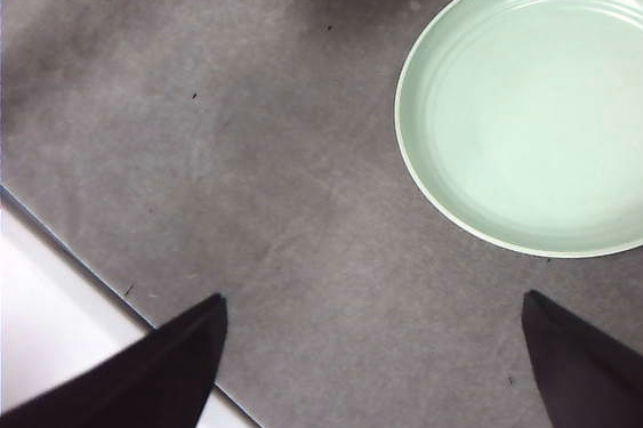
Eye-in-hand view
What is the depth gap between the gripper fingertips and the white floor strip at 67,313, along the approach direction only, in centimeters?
Around 21.2 centimeters to go.
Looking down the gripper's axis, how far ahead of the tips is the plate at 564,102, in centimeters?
22.4 centimeters.
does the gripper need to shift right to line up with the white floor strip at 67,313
No
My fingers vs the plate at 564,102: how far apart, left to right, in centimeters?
It's 12.2 centimeters right.
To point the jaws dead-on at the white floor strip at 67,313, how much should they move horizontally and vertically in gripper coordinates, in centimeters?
Move 22.2 centimeters left and 14.9 centimeters down.
